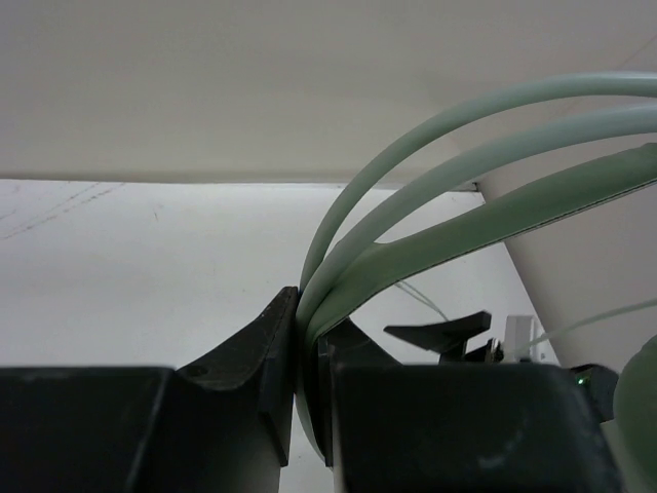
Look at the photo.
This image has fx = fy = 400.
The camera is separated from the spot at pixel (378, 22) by 53.4 cm.
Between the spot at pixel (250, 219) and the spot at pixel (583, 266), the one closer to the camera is the spot at pixel (250, 219).
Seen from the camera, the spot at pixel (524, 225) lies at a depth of 9.5 cm.
